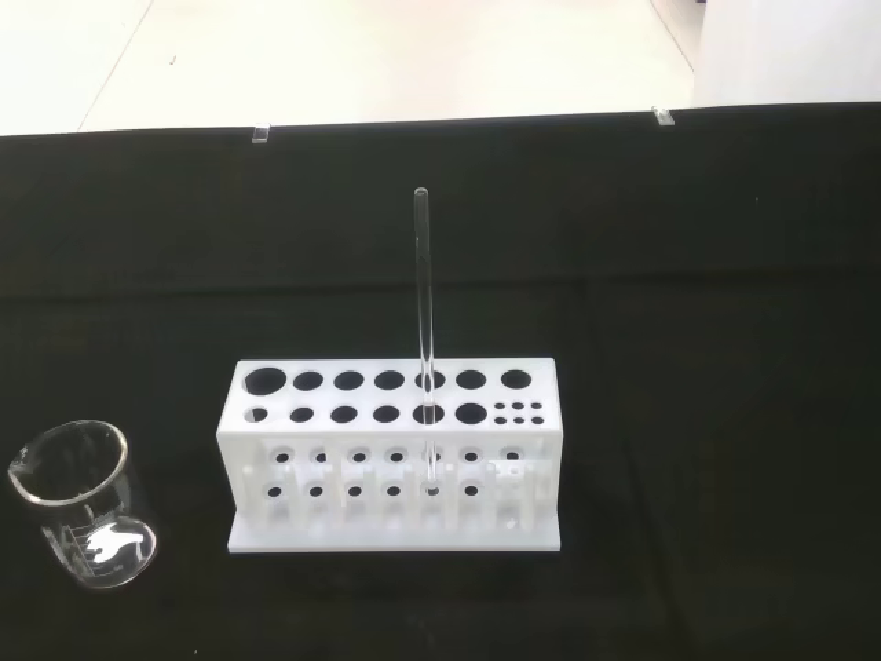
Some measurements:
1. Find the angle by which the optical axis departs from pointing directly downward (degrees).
approximately 49 degrees
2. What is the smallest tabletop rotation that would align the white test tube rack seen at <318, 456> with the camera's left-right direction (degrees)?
approximately 1 degree
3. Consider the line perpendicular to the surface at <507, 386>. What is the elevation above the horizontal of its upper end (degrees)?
approximately 89 degrees
